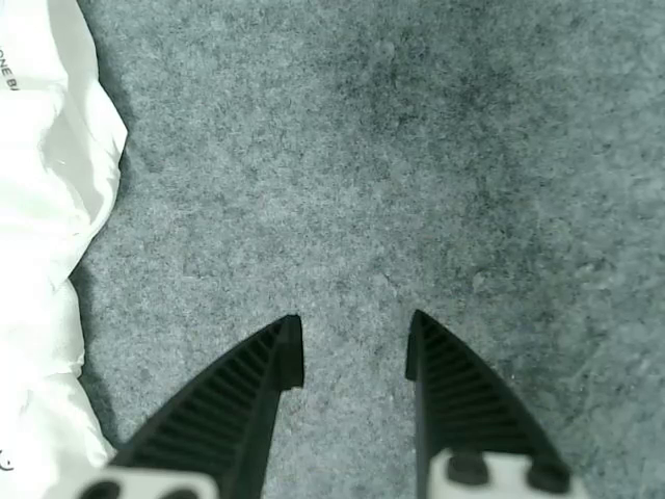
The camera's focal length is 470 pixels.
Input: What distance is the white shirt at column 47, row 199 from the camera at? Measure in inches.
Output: Looks like 7.3 inches.
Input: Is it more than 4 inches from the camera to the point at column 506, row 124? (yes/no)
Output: Yes.
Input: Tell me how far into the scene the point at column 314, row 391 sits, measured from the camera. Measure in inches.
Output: Looks like 9.2 inches.
